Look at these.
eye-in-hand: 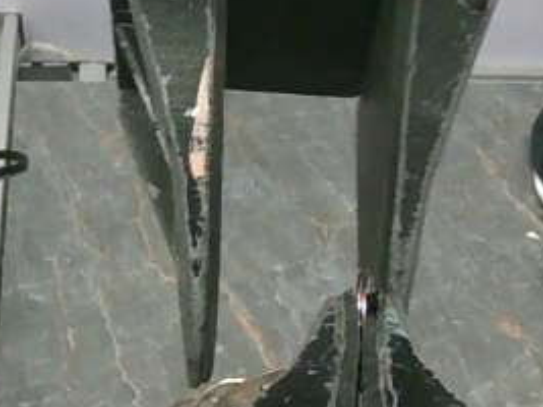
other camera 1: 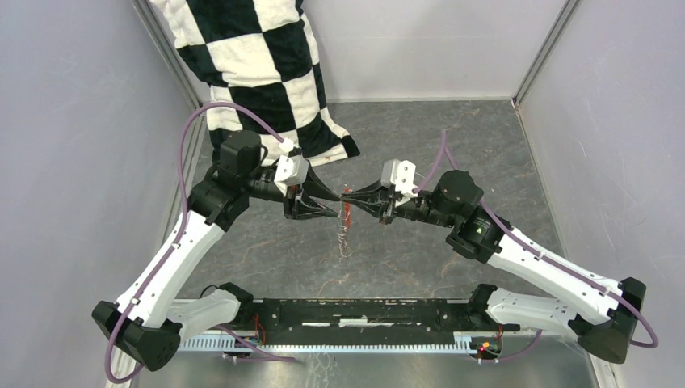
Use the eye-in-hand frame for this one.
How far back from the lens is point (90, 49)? 0.787 meters.
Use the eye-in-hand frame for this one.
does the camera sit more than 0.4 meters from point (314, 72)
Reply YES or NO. NO.
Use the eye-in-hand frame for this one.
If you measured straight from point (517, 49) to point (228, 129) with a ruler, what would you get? Roughly 0.339 meters in a straight line.
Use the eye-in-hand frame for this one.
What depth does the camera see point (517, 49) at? Around 0.868 meters.
